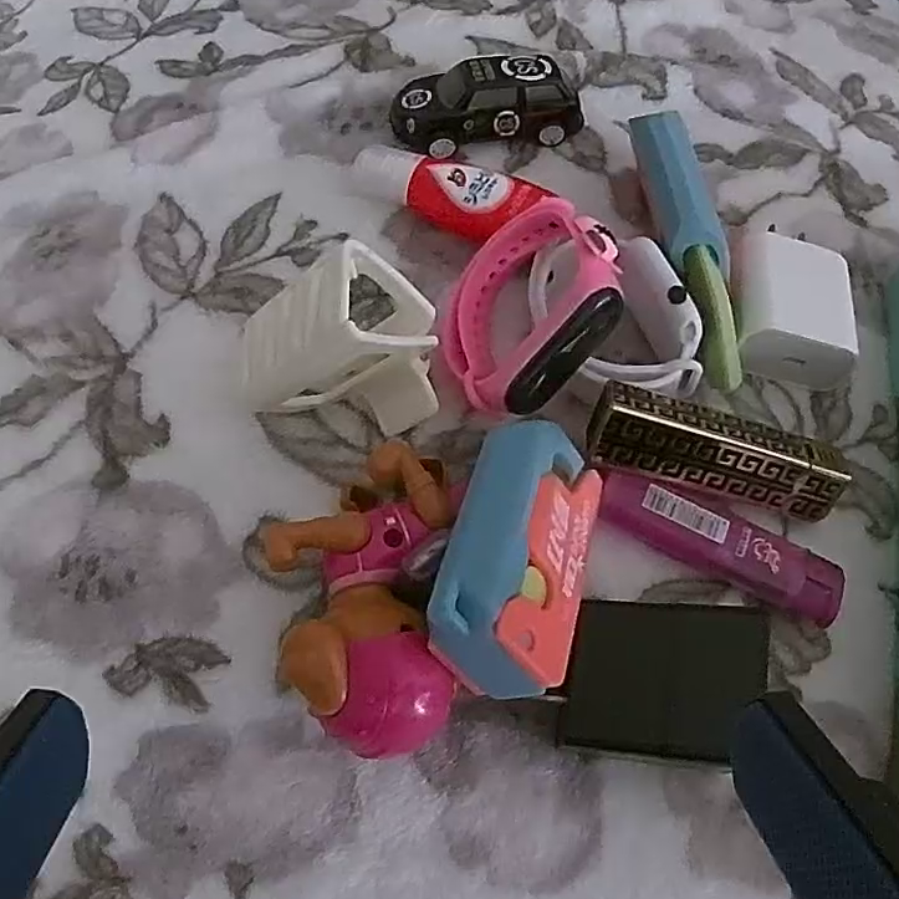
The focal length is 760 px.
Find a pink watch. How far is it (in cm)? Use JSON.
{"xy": [583, 311], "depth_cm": 19.9}
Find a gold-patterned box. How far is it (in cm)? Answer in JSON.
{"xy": [639, 429], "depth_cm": 20.3}
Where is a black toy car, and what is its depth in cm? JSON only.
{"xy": [486, 98], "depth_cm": 25.5}
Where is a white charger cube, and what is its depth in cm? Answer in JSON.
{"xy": [797, 317], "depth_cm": 21.3}
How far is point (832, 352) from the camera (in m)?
0.213
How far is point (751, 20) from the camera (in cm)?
30.9
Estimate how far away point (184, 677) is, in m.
0.202
